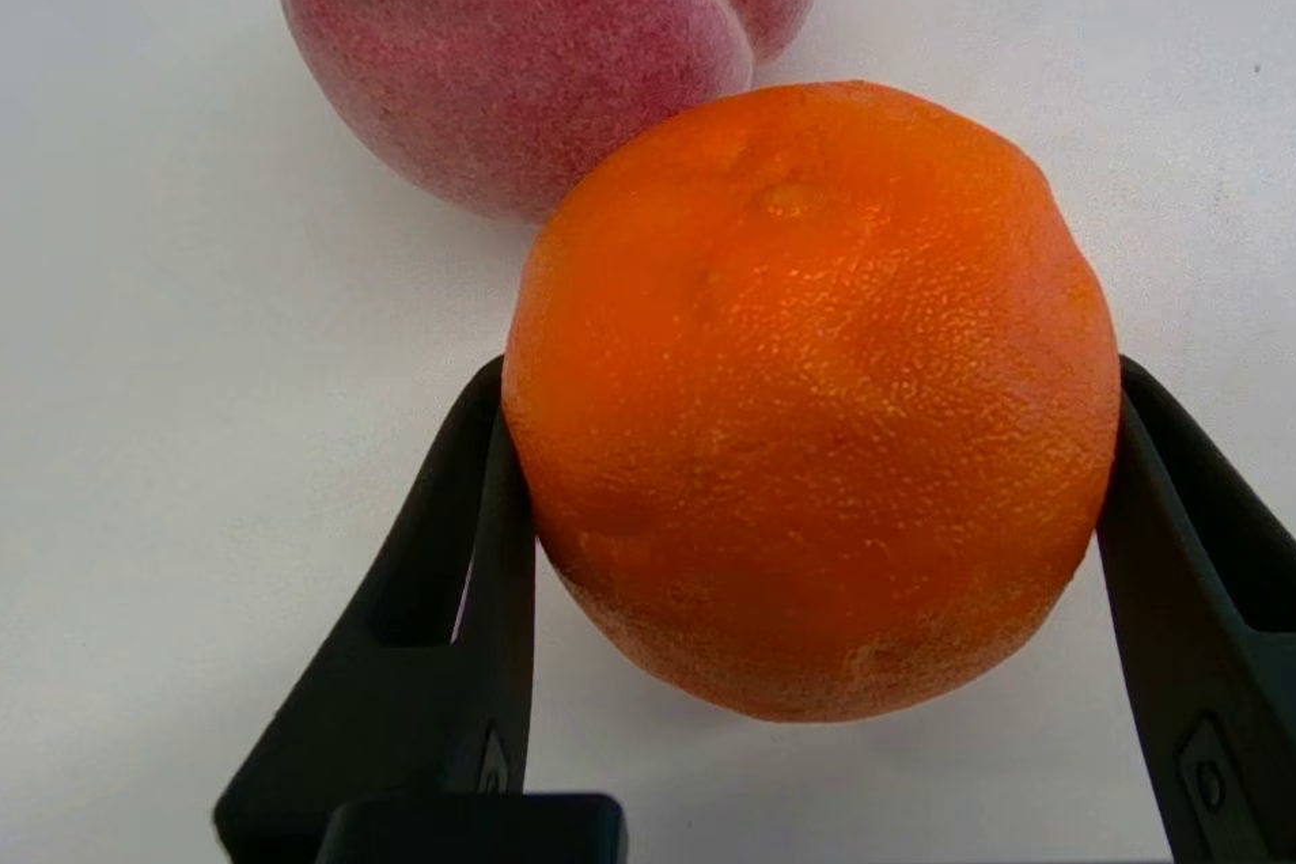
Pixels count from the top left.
From the camera's view, the peach is not on which side of the orange seen at column 810, row 402: right or left?
Answer:
Right.
If one person said the orange seen at column 810, row 402 is left of the peach and another said the peach is left of the orange seen at column 810, row 402, which claim would be right, the second claim or the first claim?
Answer:
The second claim.
Reading the photo row by row from the bottom, which of the peach or the orange seen at column 810, row 402 would you reach first?
Answer:
The orange.
